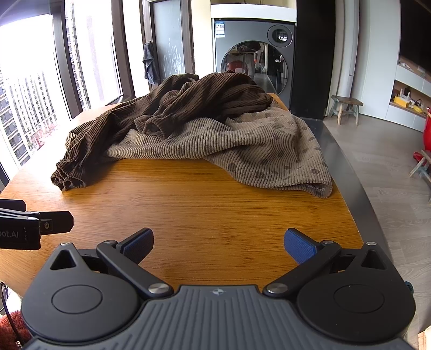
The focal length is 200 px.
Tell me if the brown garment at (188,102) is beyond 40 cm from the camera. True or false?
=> False
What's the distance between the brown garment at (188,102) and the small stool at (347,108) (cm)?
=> 185.7 cm
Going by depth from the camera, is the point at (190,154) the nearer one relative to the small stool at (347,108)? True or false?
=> True
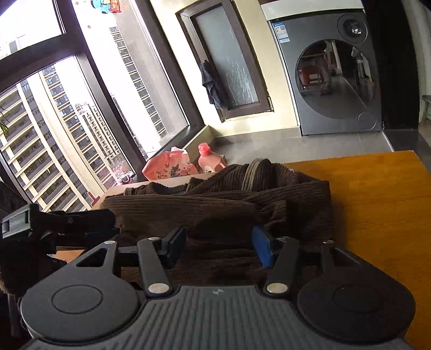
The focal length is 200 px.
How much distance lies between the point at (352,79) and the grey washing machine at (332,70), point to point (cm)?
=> 14.1 cm
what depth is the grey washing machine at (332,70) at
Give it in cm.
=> 89.9 cm
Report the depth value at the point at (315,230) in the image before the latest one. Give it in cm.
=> 17.2 cm
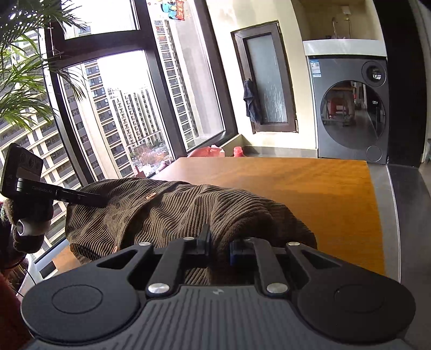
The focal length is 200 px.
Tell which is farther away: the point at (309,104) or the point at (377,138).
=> The point at (309,104)
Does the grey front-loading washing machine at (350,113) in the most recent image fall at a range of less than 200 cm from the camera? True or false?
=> True
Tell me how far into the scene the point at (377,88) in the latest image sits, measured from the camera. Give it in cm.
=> 92.0 cm
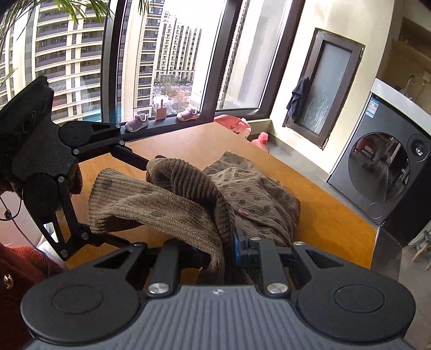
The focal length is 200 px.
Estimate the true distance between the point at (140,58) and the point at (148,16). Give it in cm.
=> 23.8 cm
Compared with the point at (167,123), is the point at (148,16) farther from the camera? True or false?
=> False
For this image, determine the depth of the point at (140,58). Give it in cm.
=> 83.8 cm
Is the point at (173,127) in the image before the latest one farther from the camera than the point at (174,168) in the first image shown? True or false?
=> True
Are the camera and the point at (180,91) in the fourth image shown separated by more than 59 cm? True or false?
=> True
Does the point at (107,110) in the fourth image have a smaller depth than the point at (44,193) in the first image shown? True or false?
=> False
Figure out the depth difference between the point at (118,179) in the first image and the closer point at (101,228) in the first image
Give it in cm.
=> 5.9 cm
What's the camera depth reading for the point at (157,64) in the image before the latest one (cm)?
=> 109.8 cm
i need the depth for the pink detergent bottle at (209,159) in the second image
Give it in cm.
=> 101.0 cm
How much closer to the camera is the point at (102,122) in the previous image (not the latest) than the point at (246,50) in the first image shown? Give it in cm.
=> 25.0 cm
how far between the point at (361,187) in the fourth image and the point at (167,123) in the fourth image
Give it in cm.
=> 145.0 cm
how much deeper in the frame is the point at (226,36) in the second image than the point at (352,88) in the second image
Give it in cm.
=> 19.2 cm
